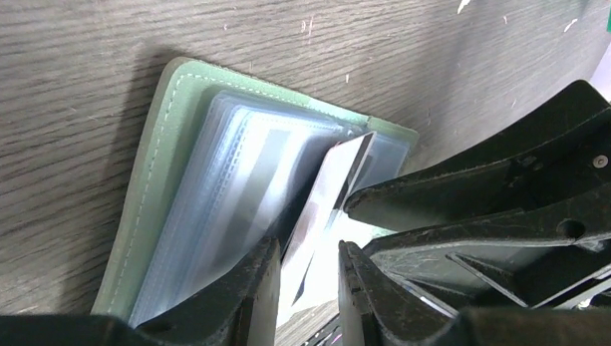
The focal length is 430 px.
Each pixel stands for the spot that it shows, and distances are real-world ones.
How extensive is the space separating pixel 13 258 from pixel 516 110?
0.380m

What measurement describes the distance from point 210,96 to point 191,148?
0.046 ft

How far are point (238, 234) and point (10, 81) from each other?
0.243 ft

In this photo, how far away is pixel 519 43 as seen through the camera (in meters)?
0.288

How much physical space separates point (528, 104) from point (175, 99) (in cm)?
38.1

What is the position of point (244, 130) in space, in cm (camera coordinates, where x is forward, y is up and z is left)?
(11.1, 1.1, 1.5)

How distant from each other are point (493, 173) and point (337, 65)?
0.295ft

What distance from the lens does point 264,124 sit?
0.116 metres

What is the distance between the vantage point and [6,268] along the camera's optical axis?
0.309 feet

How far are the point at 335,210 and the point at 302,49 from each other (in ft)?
0.235

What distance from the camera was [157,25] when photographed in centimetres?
9.5

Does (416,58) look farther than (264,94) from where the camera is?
Yes

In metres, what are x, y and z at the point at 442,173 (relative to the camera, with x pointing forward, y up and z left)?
(0.187, -0.001, -0.060)

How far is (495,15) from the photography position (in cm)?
23.4

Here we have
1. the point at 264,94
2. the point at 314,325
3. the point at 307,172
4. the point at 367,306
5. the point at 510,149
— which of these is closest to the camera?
the point at 367,306

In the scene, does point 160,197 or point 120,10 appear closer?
point 120,10

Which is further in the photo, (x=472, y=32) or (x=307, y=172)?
(x=472, y=32)

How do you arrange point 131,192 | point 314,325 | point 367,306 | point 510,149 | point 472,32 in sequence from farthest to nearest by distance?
point 314,325 > point 472,32 > point 510,149 > point 131,192 > point 367,306

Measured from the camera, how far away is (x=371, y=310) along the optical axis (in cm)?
8.0

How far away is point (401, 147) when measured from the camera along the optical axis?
21.6cm

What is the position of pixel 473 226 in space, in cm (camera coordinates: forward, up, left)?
(16.8, -2.1, -6.7)

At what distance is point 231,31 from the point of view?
110mm

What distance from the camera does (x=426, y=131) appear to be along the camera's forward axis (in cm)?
24.0
